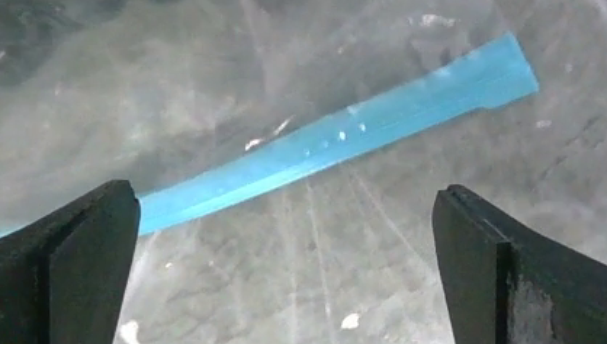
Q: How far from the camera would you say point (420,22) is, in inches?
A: 6.2 inches
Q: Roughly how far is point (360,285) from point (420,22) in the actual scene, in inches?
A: 2.9 inches
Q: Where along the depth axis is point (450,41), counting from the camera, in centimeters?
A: 15.6 centimeters
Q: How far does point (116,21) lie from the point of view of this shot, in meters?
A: 0.190 meters
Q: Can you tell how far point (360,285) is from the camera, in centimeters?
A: 17.8 centimeters
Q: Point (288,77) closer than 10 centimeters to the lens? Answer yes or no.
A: No
